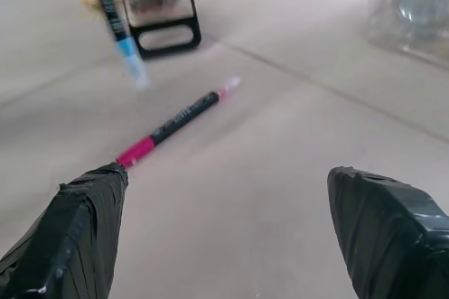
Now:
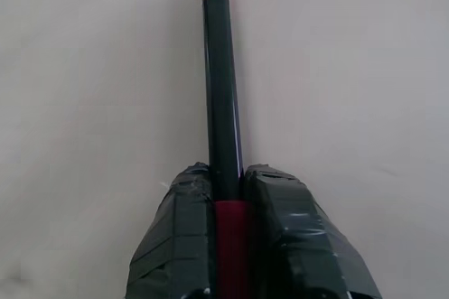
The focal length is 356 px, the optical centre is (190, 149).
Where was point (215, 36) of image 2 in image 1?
[200, 105]
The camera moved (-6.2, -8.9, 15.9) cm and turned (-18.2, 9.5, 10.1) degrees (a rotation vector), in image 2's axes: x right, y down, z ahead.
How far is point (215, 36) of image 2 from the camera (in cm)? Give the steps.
Same point in image 1: (200, 105)
Lens distortion: small
Without the rotation = (200, 105) rotated by (18.2, -9.5, -10.1) degrees = (119, -15)
Disparity in x = 119 − 215 = -96 px
Pixels from centre = 119 − 190 = -71 px
Depth = (focal length × move right − pixels from centre × move ahead) ÷ disparity = (356 × (-6.2) − (-71) × 15.9) ÷ (-96) = (-2207.2 − (-1128.9)) ÷ (-96) = -1078.3 ÷ (-96) = 11.2 cm
